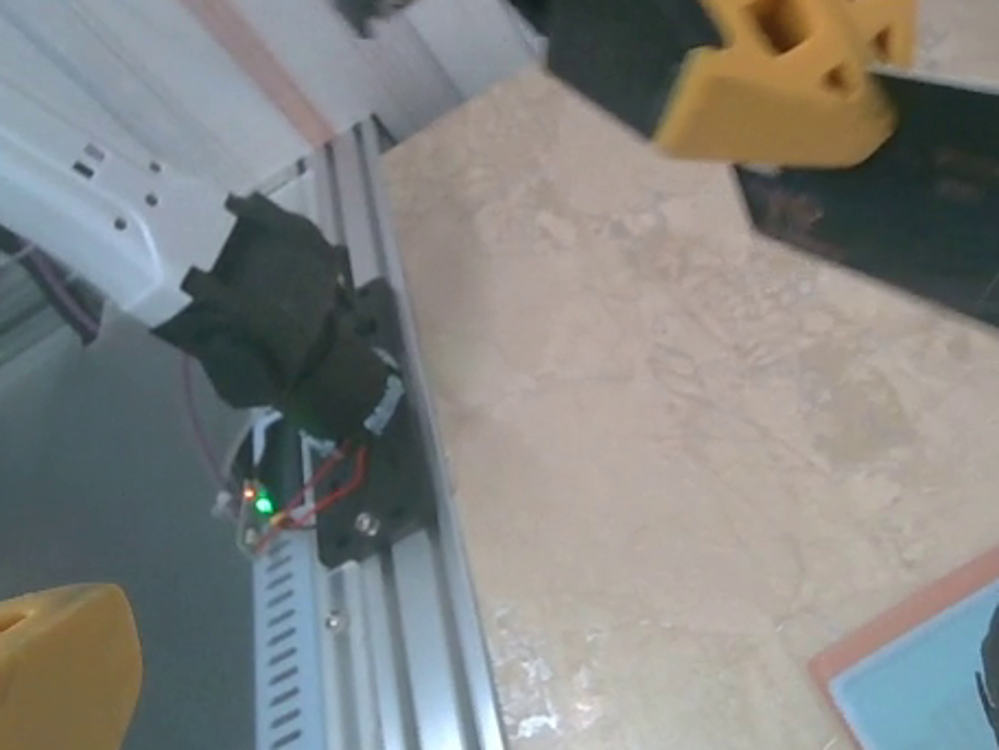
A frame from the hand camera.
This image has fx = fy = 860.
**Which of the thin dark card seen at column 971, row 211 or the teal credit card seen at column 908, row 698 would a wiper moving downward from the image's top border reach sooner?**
The thin dark card

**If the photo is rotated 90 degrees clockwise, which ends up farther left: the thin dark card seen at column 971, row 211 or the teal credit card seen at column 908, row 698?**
The teal credit card

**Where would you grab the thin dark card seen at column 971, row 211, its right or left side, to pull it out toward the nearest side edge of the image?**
Right

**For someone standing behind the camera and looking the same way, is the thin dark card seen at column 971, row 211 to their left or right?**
Right

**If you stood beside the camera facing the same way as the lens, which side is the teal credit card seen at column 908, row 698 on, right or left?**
Right

